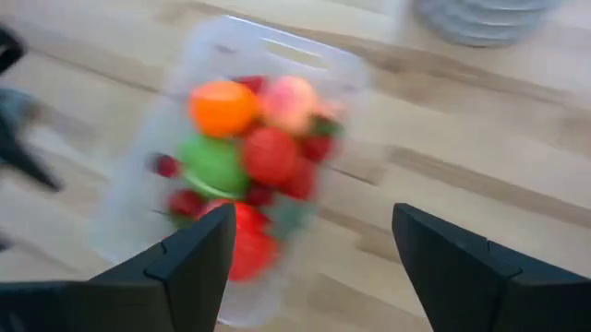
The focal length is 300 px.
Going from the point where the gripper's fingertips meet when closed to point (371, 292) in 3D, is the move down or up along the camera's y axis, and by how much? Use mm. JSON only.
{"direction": "down", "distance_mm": 87}

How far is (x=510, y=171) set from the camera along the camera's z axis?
25.9cm

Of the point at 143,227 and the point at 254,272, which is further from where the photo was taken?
the point at 143,227

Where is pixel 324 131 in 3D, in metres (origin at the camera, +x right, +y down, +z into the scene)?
(0.027, -0.029, 0.261)

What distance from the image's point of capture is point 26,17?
0.375m

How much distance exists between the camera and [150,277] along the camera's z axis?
57 mm

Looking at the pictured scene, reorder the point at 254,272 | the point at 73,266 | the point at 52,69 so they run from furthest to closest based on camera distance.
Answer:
the point at 52,69, the point at 73,266, the point at 254,272

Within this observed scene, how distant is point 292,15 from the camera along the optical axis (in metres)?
0.328

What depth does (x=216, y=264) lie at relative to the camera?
8.3 centimetres

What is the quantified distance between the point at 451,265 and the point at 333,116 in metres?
0.227

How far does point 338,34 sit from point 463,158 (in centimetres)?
17.4

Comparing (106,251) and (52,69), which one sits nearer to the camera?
(106,251)

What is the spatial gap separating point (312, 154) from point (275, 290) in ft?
0.395

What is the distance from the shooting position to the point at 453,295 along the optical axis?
0.246 ft

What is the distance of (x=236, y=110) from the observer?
242 millimetres

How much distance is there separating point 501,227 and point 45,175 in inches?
13.77

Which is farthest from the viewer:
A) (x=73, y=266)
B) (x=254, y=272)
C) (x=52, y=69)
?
(x=52, y=69)

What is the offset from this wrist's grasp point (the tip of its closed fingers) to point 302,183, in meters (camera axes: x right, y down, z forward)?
(-0.003, -0.003, 0.139)

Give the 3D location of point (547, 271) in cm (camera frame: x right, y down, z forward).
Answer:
(5.2, 2.2, 6.1)

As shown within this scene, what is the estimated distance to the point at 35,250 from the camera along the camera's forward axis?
0.290m

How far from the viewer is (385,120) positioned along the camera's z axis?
0.933 ft

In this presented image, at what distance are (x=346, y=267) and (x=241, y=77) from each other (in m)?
0.212

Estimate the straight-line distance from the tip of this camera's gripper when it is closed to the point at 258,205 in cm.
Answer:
13.7

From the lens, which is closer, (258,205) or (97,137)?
(258,205)

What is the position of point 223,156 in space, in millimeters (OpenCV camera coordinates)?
(-57, -7, 245)

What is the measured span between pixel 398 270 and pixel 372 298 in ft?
0.102

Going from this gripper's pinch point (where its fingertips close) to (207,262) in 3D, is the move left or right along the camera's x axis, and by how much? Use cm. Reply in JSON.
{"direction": "left", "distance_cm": 3.3}
